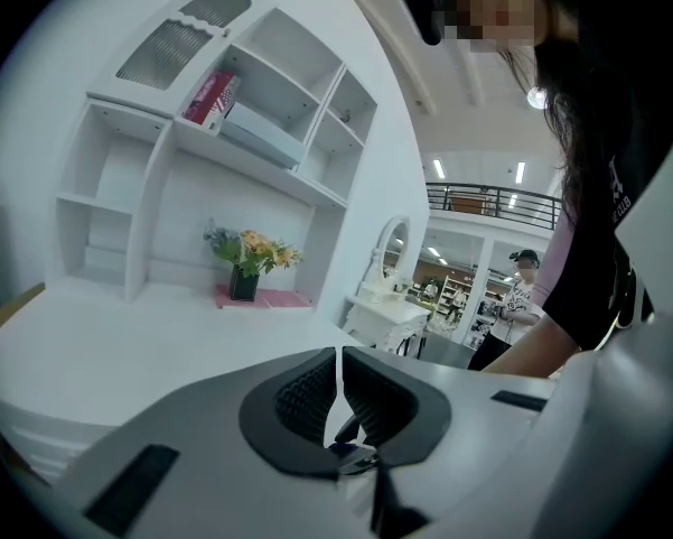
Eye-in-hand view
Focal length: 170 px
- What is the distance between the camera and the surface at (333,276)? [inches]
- 44.7 inches
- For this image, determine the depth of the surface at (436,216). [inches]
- 153.2 inches
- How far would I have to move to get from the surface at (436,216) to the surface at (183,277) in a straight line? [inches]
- 189.9 inches
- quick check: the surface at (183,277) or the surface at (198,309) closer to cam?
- the surface at (198,309)
